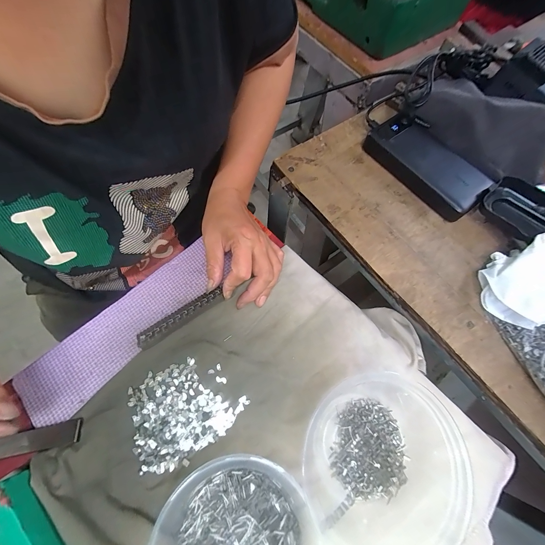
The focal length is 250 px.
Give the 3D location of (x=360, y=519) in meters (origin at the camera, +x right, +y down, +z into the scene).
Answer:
(0.078, 0.220, 0.226)

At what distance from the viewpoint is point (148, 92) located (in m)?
0.180

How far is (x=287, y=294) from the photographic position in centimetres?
29.8

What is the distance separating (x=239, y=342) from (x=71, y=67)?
245 millimetres

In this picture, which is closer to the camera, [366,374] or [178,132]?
[178,132]

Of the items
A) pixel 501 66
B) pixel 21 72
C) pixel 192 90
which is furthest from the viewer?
pixel 501 66

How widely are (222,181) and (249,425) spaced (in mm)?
261

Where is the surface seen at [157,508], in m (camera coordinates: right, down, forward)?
(-0.097, 0.200, 0.215)

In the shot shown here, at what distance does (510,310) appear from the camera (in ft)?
0.807

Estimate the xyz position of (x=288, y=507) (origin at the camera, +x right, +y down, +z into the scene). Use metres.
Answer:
(0.013, 0.192, 0.208)

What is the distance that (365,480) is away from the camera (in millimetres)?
234

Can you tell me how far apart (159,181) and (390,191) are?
0.899 feet

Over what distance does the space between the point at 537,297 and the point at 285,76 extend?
36.5 centimetres

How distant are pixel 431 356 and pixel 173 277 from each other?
335mm

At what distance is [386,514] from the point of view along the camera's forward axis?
0.739ft

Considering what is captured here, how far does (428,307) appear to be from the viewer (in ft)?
0.888

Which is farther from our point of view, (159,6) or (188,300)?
(188,300)

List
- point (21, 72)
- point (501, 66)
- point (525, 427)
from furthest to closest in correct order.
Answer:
1. point (501, 66)
2. point (525, 427)
3. point (21, 72)

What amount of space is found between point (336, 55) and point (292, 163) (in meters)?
0.360

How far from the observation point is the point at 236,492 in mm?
208

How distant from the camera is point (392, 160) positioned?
12.61 inches

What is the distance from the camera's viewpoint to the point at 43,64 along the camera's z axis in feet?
0.470

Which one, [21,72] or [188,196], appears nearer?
[21,72]
